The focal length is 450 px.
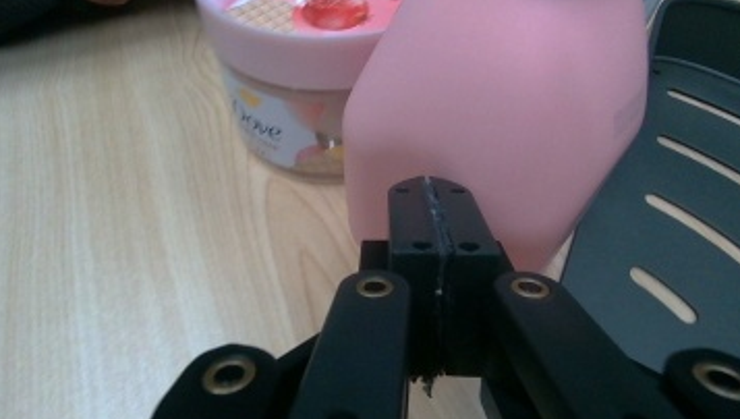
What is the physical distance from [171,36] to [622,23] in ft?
0.792

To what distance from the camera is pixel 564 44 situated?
0.284 ft

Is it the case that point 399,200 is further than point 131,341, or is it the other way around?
point 131,341

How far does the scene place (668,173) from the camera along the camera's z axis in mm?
197

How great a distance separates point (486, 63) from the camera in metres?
0.089

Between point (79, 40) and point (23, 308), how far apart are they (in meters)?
0.164

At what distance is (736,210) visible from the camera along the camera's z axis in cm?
18.6

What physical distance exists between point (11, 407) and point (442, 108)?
0.154m

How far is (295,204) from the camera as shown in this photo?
0.609 ft

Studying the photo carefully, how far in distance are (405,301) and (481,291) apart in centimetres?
1.7

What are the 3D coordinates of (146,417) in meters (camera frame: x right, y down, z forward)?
(-0.067, 0.062, 0.137)

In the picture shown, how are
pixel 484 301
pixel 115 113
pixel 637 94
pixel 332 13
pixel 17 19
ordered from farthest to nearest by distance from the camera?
pixel 17 19 > pixel 115 113 > pixel 332 13 > pixel 637 94 > pixel 484 301

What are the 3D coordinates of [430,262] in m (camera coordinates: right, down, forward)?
(0.011, 0.009, 0.079)

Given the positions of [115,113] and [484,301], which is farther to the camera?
[115,113]

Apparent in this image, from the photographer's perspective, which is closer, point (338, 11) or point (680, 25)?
point (338, 11)

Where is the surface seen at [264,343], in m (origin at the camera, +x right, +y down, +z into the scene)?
(-0.035, 0.044, 0.151)

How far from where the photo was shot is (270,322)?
156 mm

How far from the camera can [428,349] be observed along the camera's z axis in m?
0.082

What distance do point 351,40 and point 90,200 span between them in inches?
5.03

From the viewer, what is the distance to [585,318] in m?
0.065

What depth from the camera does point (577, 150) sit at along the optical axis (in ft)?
0.378

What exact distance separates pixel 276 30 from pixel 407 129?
0.063m

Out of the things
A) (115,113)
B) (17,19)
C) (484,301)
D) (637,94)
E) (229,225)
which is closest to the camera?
(484,301)
